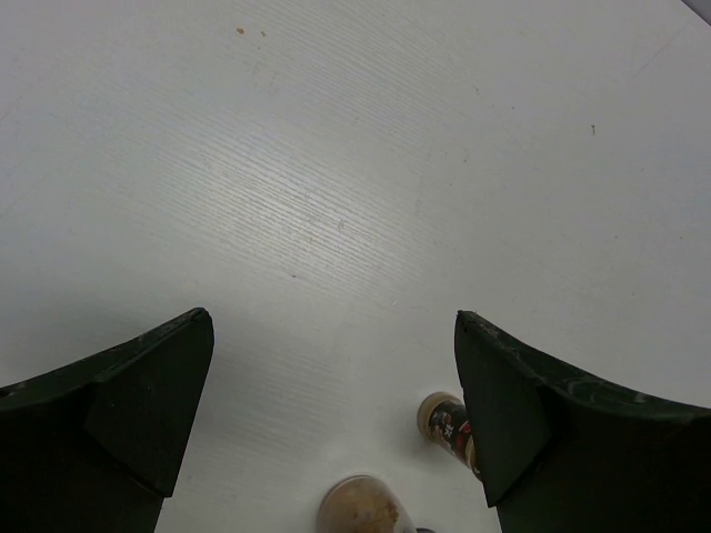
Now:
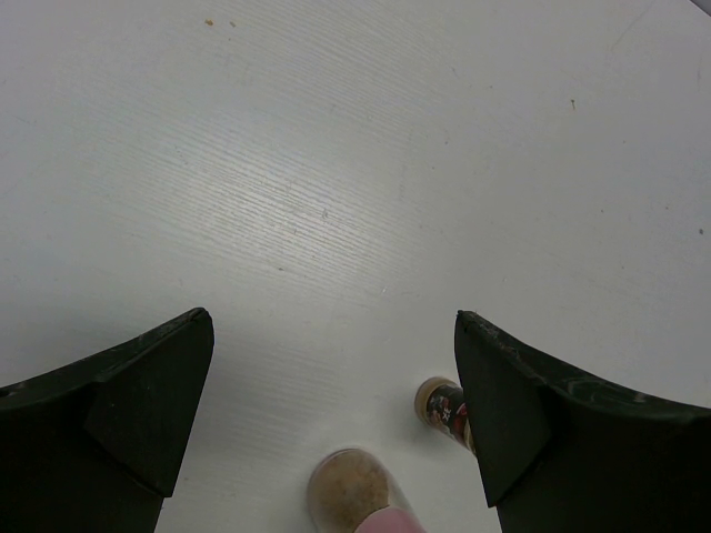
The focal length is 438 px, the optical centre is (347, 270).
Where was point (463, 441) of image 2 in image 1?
[464, 459]
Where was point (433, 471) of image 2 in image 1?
[432, 485]
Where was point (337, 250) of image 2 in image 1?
[350, 261]
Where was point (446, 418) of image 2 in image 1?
[447, 434]
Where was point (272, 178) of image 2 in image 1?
[292, 186]
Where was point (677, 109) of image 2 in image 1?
[696, 139]
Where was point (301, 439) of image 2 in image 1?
[304, 445]
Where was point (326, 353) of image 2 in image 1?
[333, 362]
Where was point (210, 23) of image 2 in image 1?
[241, 32]
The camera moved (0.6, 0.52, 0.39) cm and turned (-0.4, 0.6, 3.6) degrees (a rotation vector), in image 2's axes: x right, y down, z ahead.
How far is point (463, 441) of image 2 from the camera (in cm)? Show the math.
Match in image 1: (464, 459)
Lens distortion: small
Without the rotation = (464, 459) rotated by (0.4, -0.6, -3.6) degrees = (470, 447)
Shift in x = 470 - 463 = 7 px, too small to triangulate
Estimated depth ≈ 28.6 cm
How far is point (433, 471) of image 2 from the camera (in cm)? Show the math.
Match in image 1: (432, 485)
Lens distortion: small
Without the rotation = (432, 485) rotated by (0.4, -0.6, -3.6) degrees = (440, 475)
Shift in x = 440 - 433 = 7 px, too small to triangulate
Estimated depth ≈ 35.2 cm
